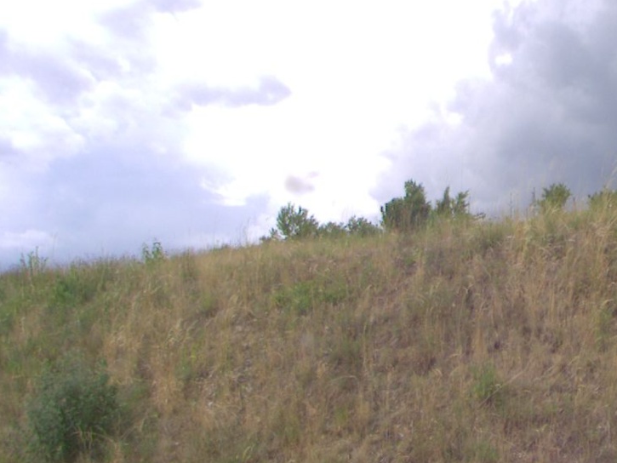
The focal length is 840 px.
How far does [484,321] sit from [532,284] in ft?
2.64

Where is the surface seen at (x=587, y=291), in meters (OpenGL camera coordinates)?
(2.94, -0.57, -8.56)

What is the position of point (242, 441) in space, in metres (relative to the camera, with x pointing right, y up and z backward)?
(-0.68, -2.12, -8.99)

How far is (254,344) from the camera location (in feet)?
36.9

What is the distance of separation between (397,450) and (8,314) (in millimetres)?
11201

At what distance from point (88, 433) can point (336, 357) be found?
3101 millimetres

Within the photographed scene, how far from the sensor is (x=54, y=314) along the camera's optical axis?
16.3m

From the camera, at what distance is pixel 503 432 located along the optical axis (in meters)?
7.00

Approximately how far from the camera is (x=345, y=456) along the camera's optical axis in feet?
25.5

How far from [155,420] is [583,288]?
5.35 meters

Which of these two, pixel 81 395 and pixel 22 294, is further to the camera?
pixel 22 294

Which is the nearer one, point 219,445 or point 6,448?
point 219,445

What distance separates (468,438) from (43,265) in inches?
563

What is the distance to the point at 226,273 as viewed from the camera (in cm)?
1427

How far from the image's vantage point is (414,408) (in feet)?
26.3

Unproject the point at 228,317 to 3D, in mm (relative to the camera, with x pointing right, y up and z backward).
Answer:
(-1091, -1189, -12338)

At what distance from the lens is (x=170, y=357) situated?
12.0 m

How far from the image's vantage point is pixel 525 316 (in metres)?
8.58

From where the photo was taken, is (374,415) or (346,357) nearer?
(374,415)

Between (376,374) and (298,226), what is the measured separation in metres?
64.6

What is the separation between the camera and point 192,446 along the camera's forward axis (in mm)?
9301

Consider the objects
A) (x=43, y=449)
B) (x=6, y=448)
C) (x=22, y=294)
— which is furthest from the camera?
(x=22, y=294)

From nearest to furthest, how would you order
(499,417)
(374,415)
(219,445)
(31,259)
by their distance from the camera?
1. (499,417)
2. (374,415)
3. (219,445)
4. (31,259)
